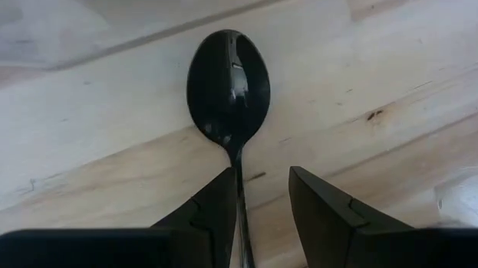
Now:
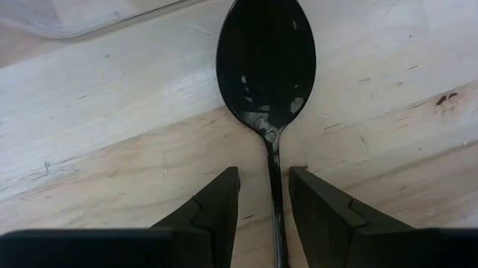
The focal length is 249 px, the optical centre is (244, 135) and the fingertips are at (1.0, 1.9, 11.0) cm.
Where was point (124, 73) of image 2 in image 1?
[103, 98]
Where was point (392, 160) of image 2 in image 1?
[333, 164]
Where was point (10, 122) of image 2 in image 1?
out of view
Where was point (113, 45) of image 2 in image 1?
[91, 73]
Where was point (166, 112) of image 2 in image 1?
[141, 131]
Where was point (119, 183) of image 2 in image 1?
[101, 194]
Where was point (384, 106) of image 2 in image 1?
[327, 121]
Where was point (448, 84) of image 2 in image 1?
[376, 103]
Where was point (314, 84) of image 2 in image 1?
[269, 105]
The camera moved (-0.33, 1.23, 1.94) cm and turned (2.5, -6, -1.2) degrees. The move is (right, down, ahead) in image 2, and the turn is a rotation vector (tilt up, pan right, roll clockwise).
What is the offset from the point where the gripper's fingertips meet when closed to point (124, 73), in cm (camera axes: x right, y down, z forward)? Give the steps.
In image 1: (103, 98)
Lens distortion: small
With the camera's turn undone = (103, 98) rotated by (-2.5, 6, 1.2) degrees = (137, 108)
Parallax in y = 108 - 73 = 35 px
Pixels from centre = 108 - 135 = -27 px
Depth = (focal length * move down - pixels from centre * move ahead) / parallax = (249 * 1.23 - (-27) * 1.94) / 35 = (306.27 - (-52.38)) / 35 = 358.65 / 35 = 10.2 cm
Right of the camera = (x - centre x) * depth / focal length = (124 - 244) * 10.2 / 249 = -4.9 cm
Down from the camera = (y - centre y) * depth / focal length = (73 - 135) * 10.2 / 249 = -2.5 cm
Offset = (right, down, depth) - fingertips = (-4.9, -2.5, 10.2) - (1.0, 1.9, 11.0) = (-5.9, -4.4, -0.8) cm
Would the fingertips close on that exact spot? no
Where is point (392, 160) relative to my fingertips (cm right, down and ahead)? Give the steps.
In image 1: (333, 164)
Lens distortion: small
With the camera's turn undone = (333, 164) rotated by (-2.5, 6, 1.2) degrees = (364, 179)
Parallax in x = 364 - 392 = -28 px
Pixels from centre = 364 - 244 = 120 px
Depth = (focal length * move right - pixels from centre * move ahead) / parallax = (249 * (-0.33) - 120 * 1.94) / (-28) = (-82.17 - 232.8) / (-28) = -314.97 / (-28) = 11.2 cm
Right of the camera = (x - centre x) * depth / focal length = (392 - 244) * 11.2 / 249 = 6.7 cm
Down from the camera = (y - centre y) * depth / focal length = (160 - 135) * 11.2 / 249 = 1.1 cm
Offset = (right, down, depth) - fingertips = (6.7, 1.1, 11.2) - (1.0, 1.9, 11.0) = (5.7, -0.8, 0.2) cm
Would the fingertips close on that exact spot? no
